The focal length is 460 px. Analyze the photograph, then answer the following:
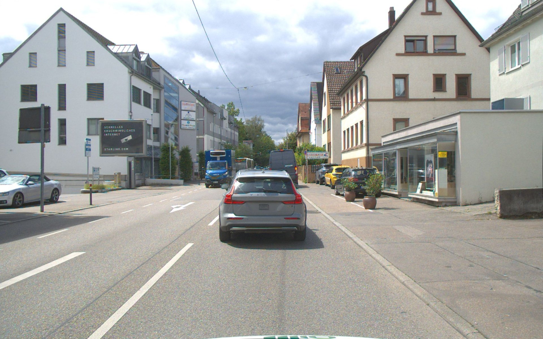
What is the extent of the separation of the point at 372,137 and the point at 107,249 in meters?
24.4

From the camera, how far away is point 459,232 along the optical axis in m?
10.3

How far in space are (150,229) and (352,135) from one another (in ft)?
88.2

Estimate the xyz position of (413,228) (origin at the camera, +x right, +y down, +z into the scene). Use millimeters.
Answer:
(3356, 1436, 11102)

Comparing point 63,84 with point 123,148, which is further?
point 63,84

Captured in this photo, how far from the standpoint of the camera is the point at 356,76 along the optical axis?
32671mm

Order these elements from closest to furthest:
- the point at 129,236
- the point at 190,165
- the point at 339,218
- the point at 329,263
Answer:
the point at 329,263
the point at 129,236
the point at 339,218
the point at 190,165

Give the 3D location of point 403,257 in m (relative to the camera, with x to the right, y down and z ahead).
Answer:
(2.16, 1.47, 7.72)

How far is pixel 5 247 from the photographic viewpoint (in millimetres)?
9367

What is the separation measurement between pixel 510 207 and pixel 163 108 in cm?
4598

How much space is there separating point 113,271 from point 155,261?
2.67ft

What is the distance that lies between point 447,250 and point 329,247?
217 centimetres

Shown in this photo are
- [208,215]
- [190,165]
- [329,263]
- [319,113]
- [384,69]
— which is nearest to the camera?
[329,263]

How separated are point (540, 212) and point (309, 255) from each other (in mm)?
8205

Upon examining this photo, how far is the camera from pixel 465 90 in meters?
33.4

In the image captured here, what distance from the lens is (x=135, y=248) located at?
894 centimetres

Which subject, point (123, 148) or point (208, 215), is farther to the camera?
point (123, 148)

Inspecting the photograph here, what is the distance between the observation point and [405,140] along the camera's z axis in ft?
72.8

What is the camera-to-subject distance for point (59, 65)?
44.6 metres

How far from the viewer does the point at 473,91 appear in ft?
102

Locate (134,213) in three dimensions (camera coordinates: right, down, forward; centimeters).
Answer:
(-502, 158, 1620)

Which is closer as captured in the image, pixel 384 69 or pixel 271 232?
pixel 271 232

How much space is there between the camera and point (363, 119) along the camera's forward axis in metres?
31.6
